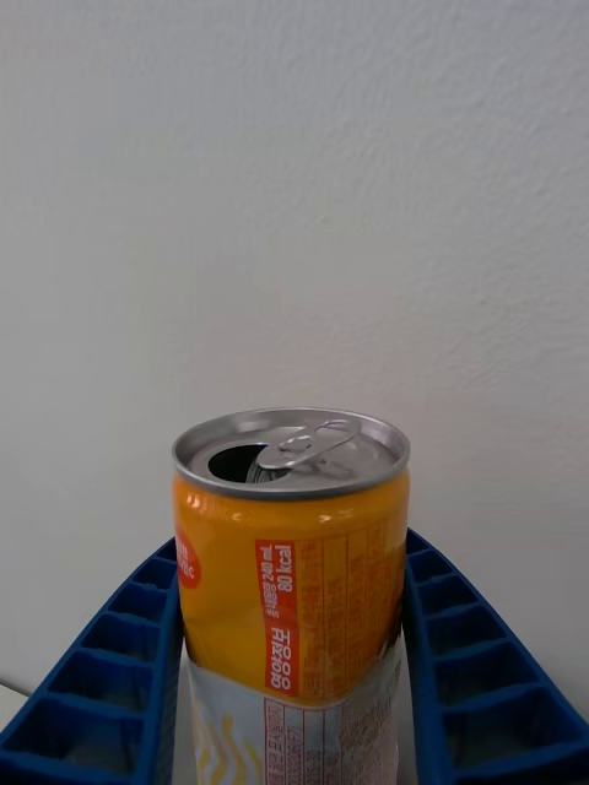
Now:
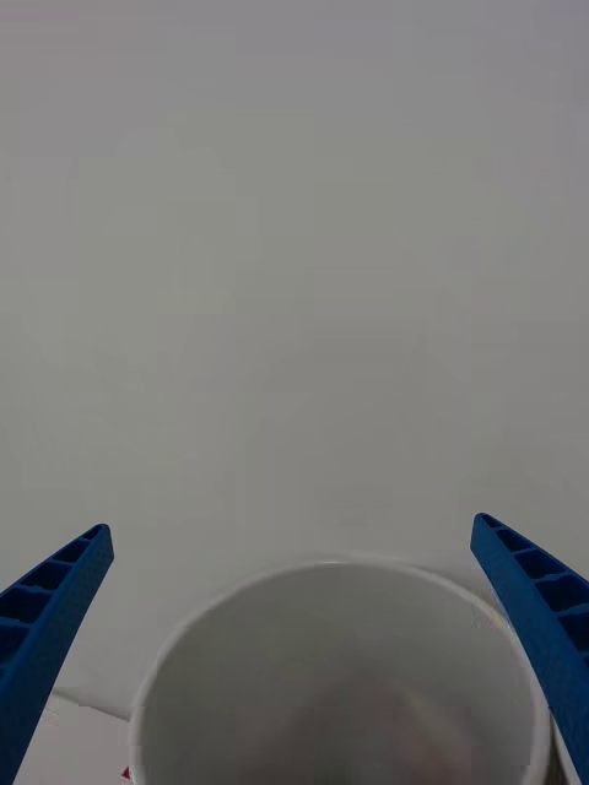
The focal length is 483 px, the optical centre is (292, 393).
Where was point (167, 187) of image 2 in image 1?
out of view
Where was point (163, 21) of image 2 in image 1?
out of view
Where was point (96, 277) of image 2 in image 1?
out of view
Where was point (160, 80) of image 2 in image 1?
out of view
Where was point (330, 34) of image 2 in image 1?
out of view
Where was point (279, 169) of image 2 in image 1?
out of view
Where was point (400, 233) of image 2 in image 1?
out of view
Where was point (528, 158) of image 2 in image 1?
out of view
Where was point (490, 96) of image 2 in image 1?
out of view
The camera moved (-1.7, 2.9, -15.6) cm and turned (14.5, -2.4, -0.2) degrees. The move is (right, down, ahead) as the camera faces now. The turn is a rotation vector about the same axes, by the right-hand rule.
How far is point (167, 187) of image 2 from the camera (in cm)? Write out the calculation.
In image 1: out of view, so can't triangulate
Depth ≈ 33.8 cm
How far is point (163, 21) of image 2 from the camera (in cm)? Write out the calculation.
In image 1: out of view, so can't triangulate
Depth ≈ 31.0 cm
